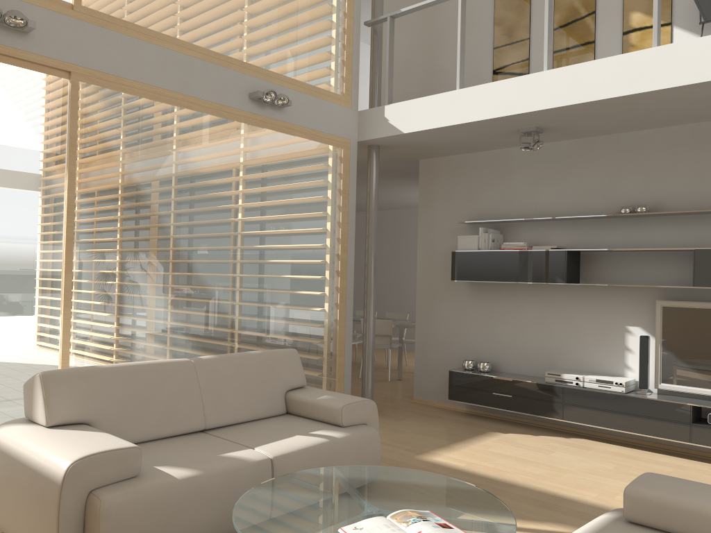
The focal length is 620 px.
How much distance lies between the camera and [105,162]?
164 inches

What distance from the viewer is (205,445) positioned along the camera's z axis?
3.36 meters

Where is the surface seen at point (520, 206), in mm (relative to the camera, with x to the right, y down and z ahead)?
(1623, -591, 6060)

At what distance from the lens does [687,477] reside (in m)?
4.40

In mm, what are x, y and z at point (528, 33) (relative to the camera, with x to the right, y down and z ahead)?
(1702, -2289, 6049)

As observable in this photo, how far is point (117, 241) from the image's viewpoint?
4227mm

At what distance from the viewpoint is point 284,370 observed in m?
4.22

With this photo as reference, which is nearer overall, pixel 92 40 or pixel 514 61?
pixel 92 40

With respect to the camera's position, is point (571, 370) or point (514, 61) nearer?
point (571, 370)

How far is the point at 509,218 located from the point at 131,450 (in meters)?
4.40

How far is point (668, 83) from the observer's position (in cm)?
416

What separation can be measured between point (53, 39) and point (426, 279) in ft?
14.0

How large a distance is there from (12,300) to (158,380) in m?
1.09

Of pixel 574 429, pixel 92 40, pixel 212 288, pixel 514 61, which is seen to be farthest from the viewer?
pixel 514 61

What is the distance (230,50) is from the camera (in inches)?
194

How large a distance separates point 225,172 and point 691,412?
407 centimetres

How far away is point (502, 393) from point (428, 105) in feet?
9.03

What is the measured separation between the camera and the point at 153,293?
4.43m

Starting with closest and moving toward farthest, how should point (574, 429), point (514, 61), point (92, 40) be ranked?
1. point (92, 40)
2. point (574, 429)
3. point (514, 61)

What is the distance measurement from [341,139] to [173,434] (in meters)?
3.36

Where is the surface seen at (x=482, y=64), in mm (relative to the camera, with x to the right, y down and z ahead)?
(1317, -2103, 6399)

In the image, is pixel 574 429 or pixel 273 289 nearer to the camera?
pixel 273 289

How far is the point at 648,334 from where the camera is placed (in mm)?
5228
